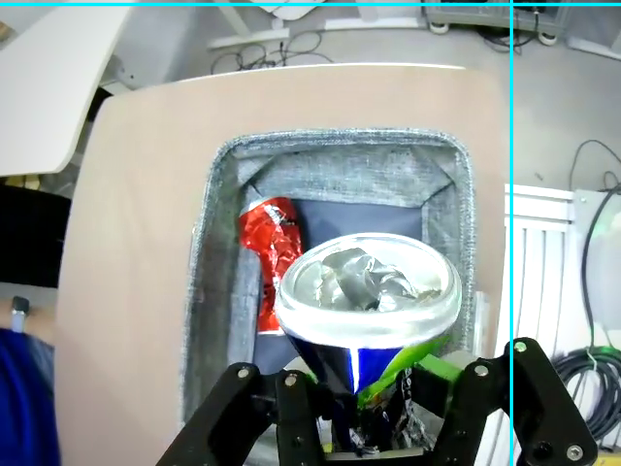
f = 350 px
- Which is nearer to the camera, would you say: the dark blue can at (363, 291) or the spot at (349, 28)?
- The dark blue can at (363, 291).
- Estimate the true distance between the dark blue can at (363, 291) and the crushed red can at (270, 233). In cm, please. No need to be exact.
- 21cm.
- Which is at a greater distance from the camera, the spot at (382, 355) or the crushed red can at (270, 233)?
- The crushed red can at (270, 233).
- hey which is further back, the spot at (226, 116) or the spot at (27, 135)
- The spot at (27, 135).
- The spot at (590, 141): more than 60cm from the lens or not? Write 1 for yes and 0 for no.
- 1
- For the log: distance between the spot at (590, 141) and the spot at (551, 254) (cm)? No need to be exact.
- 104cm.
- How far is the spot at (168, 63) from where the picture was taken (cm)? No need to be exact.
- 158cm.
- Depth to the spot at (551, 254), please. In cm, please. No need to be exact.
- 40cm.
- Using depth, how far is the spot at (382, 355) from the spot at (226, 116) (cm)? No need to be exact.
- 38cm.
